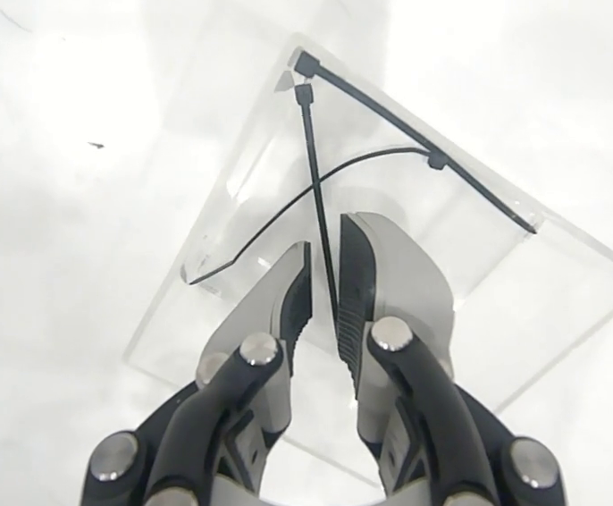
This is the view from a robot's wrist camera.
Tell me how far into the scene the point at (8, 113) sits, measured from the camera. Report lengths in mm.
approx. 127 mm
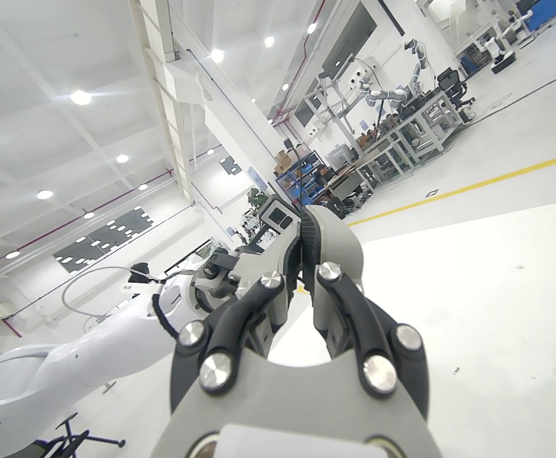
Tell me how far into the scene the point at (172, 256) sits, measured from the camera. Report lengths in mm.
approx. 6940 mm
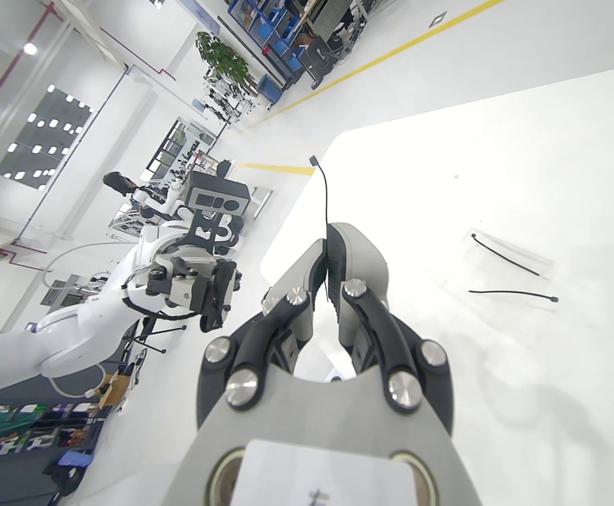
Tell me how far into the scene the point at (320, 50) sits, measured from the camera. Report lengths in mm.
approx. 3189 mm
